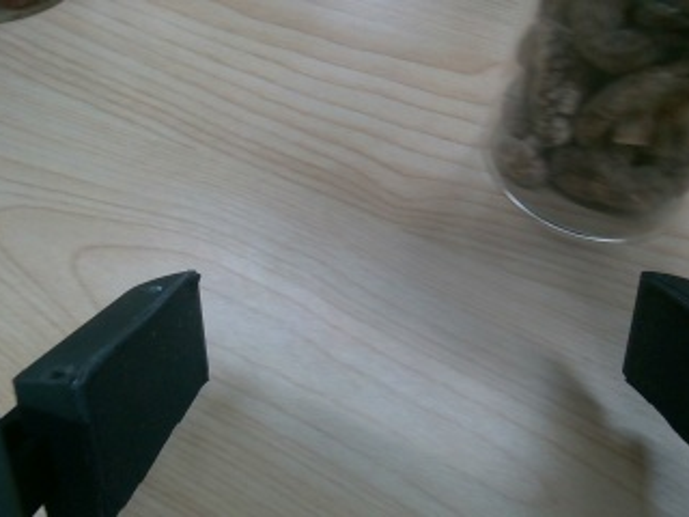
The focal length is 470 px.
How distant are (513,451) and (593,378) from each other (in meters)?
0.027

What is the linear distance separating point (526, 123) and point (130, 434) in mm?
109

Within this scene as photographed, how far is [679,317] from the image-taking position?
7.3 cm

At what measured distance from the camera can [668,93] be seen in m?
0.086

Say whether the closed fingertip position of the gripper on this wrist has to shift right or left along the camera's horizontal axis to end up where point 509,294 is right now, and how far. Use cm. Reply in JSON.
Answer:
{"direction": "right", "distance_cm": 2.5}

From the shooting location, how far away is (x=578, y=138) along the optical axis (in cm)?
10.5

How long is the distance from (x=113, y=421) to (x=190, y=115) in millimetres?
113

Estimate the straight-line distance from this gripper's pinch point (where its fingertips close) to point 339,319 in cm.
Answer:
2.0

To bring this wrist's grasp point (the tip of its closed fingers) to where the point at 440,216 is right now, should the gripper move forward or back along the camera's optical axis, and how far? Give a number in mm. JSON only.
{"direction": "forward", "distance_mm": 18}

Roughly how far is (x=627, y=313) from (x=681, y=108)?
50mm

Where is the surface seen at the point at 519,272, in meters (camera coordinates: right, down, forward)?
(0.046, 0.004, 0.119)

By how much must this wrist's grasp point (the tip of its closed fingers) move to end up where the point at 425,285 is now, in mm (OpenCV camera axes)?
(4, 0, 6)

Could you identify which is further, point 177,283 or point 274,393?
point 274,393

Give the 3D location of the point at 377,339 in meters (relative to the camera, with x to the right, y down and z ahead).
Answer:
(0.008, 0.019, 0.110)

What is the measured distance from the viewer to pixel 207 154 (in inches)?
5.62

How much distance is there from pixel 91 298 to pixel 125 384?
0.062 meters

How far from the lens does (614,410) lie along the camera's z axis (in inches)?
3.94

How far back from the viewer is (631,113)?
9.3 centimetres

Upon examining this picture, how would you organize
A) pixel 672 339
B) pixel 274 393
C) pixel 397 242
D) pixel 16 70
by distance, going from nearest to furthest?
1. pixel 672 339
2. pixel 274 393
3. pixel 397 242
4. pixel 16 70

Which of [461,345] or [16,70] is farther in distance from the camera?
[16,70]

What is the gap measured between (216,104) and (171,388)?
0.348 feet

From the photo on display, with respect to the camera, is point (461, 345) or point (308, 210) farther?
point (308, 210)

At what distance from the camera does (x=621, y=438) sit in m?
0.097

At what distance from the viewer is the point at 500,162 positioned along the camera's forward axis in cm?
13.2

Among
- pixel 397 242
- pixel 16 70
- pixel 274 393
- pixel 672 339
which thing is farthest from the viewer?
pixel 16 70

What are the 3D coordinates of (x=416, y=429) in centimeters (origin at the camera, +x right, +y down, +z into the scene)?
(1.5, 3.7, 9.9)

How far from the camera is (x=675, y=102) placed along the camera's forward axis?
88 mm
